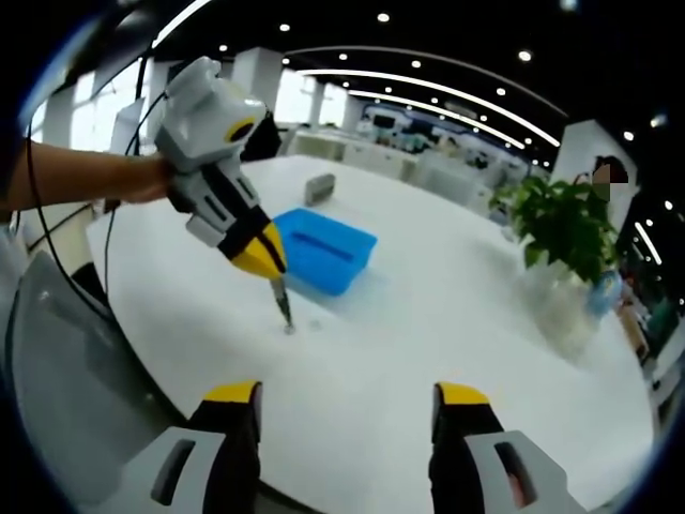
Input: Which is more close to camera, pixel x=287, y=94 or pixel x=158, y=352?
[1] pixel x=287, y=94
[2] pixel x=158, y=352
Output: 2
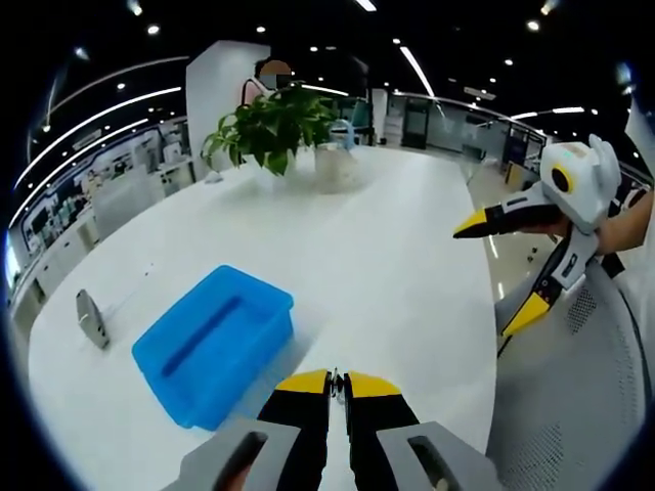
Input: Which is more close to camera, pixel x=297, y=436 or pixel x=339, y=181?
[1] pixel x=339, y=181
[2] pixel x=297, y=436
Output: 2
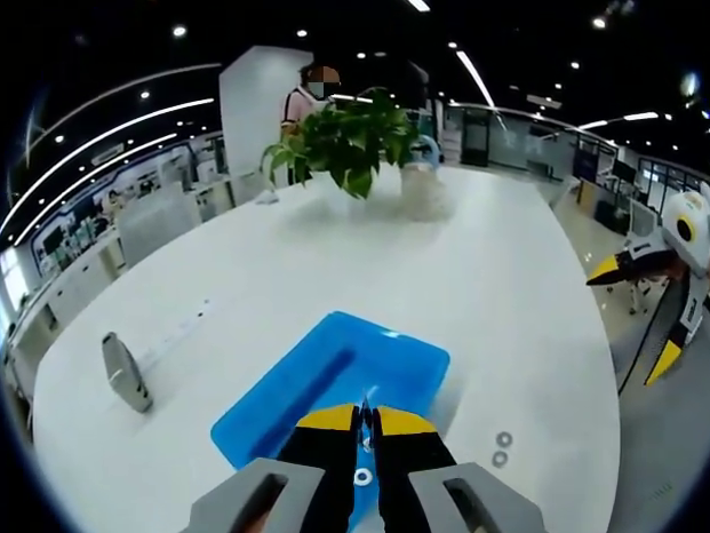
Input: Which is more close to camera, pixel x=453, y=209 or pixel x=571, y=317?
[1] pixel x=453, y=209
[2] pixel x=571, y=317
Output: 2
